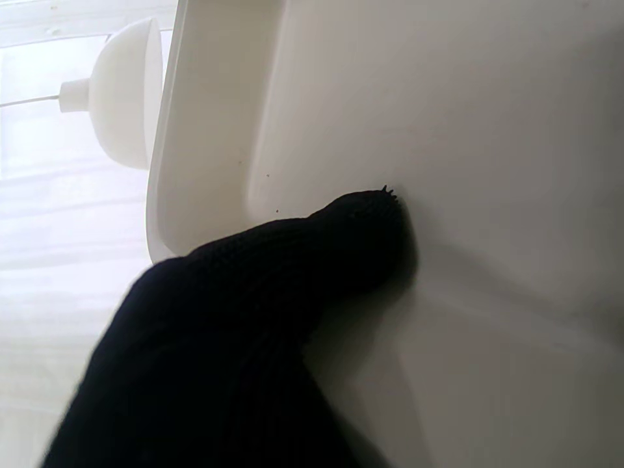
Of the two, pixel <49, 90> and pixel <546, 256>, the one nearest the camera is pixel <546, 256>.
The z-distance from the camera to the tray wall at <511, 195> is 9 cm.
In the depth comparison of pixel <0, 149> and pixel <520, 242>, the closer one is pixel <520, 242>.
